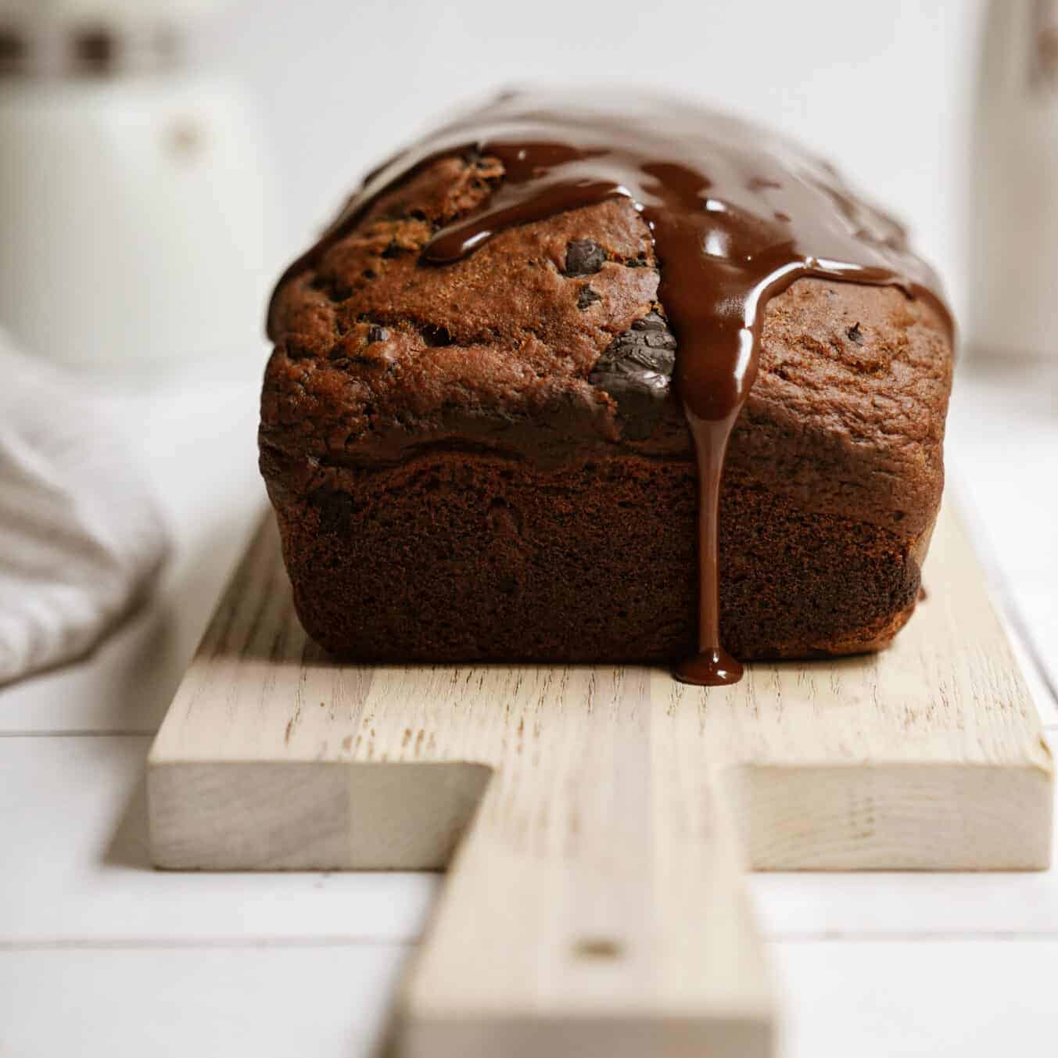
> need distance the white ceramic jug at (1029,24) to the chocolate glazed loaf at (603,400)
30.4 centimetres.
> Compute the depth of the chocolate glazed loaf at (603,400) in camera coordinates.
48.4 centimetres.
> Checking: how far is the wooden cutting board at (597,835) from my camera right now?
43.9 centimetres.
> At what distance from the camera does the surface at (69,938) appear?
44.3 centimetres.
